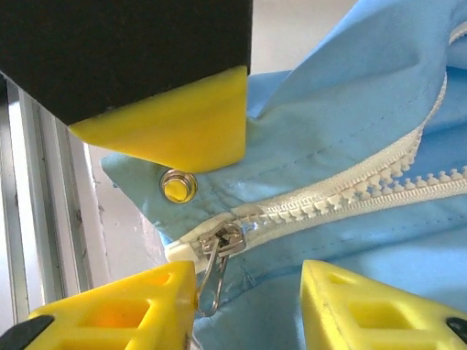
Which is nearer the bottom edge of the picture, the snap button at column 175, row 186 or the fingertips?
The fingertips

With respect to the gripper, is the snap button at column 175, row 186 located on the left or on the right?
Left

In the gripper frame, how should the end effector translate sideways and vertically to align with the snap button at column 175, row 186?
Left 1.8 cm; up 2.4 cm

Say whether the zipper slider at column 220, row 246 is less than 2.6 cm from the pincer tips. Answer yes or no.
Yes

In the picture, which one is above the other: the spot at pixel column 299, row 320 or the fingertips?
The fingertips

